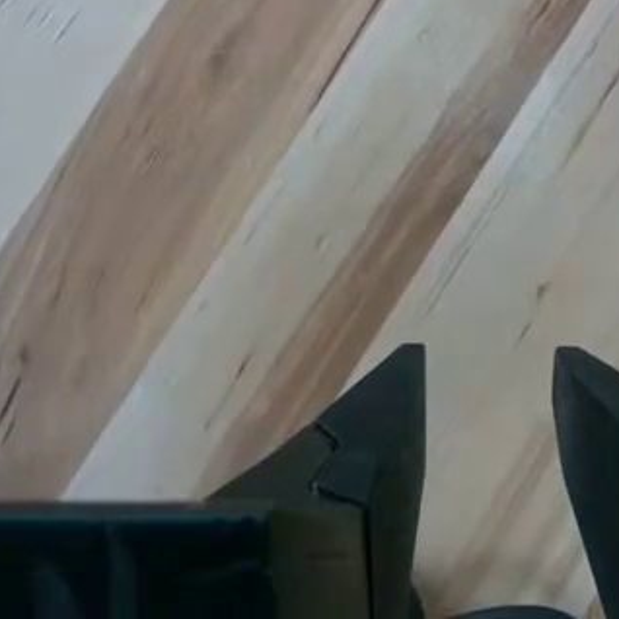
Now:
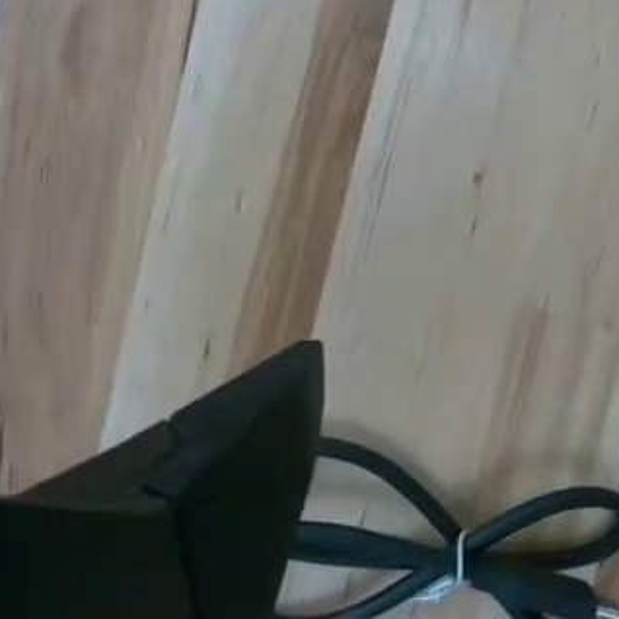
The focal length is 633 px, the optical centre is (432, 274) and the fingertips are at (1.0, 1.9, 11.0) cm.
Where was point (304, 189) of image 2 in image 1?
[383, 249]
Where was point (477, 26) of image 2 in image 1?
[581, 159]
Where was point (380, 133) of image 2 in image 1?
[468, 222]
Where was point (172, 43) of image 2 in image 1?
[310, 84]
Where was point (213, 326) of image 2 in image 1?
[256, 346]
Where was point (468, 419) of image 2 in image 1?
[461, 510]
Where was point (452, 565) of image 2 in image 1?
out of view
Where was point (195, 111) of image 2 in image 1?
[311, 147]
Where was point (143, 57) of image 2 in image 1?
[281, 85]
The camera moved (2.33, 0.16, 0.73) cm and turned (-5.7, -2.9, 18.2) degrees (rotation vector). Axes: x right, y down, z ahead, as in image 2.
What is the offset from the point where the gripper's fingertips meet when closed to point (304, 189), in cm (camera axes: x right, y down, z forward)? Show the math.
Same point in image 1: (383, 249)
Lens distortion: small
Without the rotation = (383, 249) rotated by (5.7, 2.9, -18.2) degrees = (399, 198)
Disparity in x = 399 - 304 = 95 px
Pixels from centre = 399 - 432 = -33 px
Depth = (focal length * move right - pixels from centre * move ahead) / disparity = (633 * 2.33 - (-33) * 0.73) / 95 = (1474.89 - (-24.09)) / 95 = 1498.98 / 95 = 15.8 cm
Right of the camera = (x - centre x) * depth / focal length = (304 - 432) * 15.8 / 633 = -3.2 cm
Down from the camera = (y - centre y) * depth / focal length = (189 - 274) * 15.8 / 633 = -2.1 cm
Offset = (right, down, depth) - fingertips = (-3.2, -2.1, 15.8) - (1.0, 1.9, 11.0) = (-4.2, -4.0, 4.8) cm
Is that point where the fingertips would close? no
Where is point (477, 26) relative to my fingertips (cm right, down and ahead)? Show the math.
Same point in image 1: (581, 159)
Lens distortion: small
Without the rotation = (581, 159) rotated by (5.7, 2.9, -18.2) degrees = (564, 44)
Disparity in x = 564 - 477 = 87 px
Pixels from centre = 564 - 432 = 132 px
Depth = (focal length * move right - pixels from centre * move ahead) / disparity = (633 * 2.33 - 132 * 0.73) / 87 = (1474.89 - 96.36) / 87 = 1378.53 / 87 = 15.8 cm
Right of the camera = (x - centre x) * depth / focal length = (477 - 432) * 15.8 / 633 = 1.1 cm
Down from the camera = (y - centre y) * depth / focal length = (26 - 274) * 15.8 / 633 = -6.2 cm
Offset = (right, down, depth) - fingertips = (1.1, -6.2, 15.8) - (1.0, 1.9, 11.0) = (0.1, -8.1, 4.8) cm
Is that point where the fingertips would close? no
